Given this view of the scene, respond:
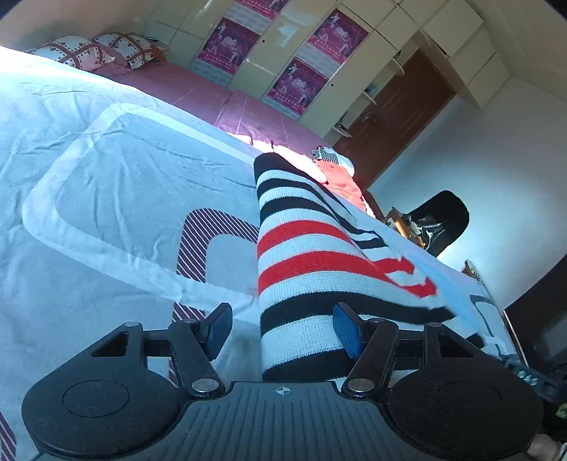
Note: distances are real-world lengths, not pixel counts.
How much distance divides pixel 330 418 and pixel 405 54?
3.367m

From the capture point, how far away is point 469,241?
2137 millimetres

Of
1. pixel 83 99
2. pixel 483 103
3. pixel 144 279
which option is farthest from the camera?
pixel 483 103

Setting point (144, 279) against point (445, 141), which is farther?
point (445, 141)

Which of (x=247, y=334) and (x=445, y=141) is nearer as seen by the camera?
(x=247, y=334)

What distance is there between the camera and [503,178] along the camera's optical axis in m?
1.908

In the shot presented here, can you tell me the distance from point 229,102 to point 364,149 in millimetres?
2271

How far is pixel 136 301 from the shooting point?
14.4 centimetres

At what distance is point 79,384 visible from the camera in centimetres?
5.0

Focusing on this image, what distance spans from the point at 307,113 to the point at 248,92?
0.606 m

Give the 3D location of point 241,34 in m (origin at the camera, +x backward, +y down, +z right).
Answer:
(-1.734, -1.794, -0.360)

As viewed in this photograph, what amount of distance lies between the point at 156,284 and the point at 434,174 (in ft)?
10.765

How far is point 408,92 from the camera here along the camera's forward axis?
8.468ft

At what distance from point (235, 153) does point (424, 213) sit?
2.685 metres

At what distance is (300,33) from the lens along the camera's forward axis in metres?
1.774

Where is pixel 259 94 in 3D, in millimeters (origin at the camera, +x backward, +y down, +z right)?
(-2177, -1384, -222)

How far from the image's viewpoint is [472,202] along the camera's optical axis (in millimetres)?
2195

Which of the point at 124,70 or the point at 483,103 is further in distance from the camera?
the point at 483,103

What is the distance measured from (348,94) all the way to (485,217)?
1787 mm

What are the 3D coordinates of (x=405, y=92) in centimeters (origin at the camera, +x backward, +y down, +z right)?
(-258.4, -183.3, 146.3)

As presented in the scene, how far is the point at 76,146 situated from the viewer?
176 millimetres

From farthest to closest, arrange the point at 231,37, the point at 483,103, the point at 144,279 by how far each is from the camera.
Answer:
1. the point at 483,103
2. the point at 231,37
3. the point at 144,279

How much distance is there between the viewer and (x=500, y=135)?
1.975 metres
